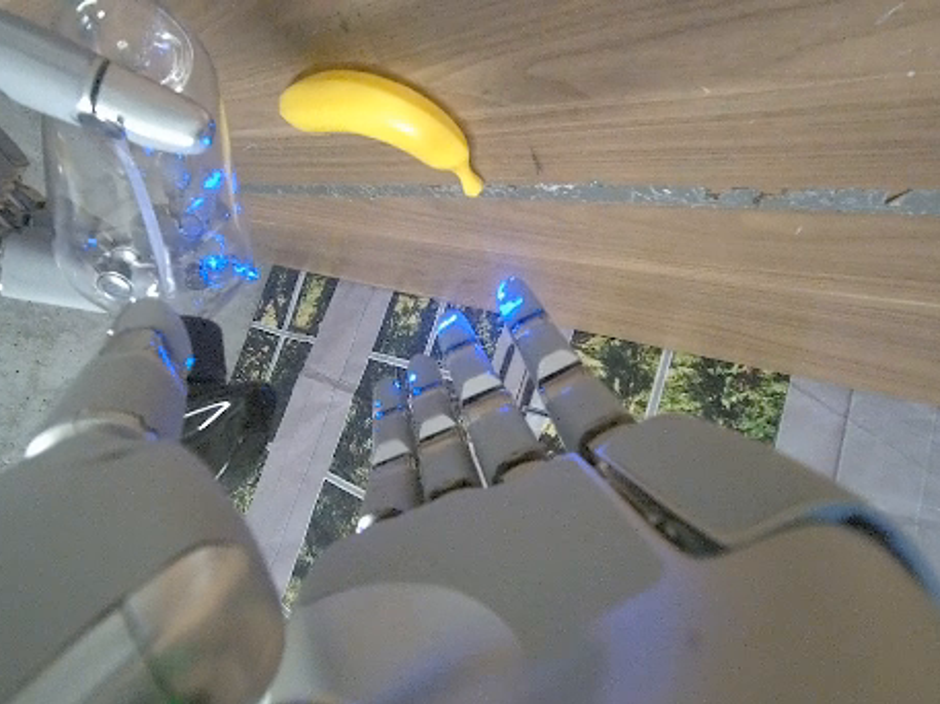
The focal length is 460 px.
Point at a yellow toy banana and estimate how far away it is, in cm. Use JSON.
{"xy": [344, 101], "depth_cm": 31.0}
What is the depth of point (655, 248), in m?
0.357
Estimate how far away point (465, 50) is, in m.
0.261
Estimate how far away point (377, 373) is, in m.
0.748
